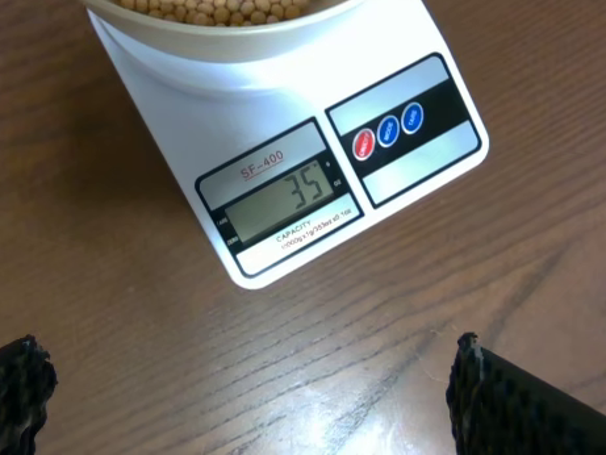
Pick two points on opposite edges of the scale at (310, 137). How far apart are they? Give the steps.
Physical span ~ 15.3 cm
Edges: (165, 156), (428, 12)
Apparent span = sqrt((428 - 165)**2 + (156 - 12)**2) = 300 px
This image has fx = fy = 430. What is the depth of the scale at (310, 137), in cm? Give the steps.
Depth = focal length * physical span / apparent span = 430 * 15.3 / 300 = 21.9 cm
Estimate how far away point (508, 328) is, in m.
0.23
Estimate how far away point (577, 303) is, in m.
0.23
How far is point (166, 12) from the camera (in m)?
0.18
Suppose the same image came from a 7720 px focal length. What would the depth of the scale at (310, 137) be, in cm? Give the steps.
Depth = focal length * physical span / apparent span = 7720 * 15.3 / 300 = 393.7 cm
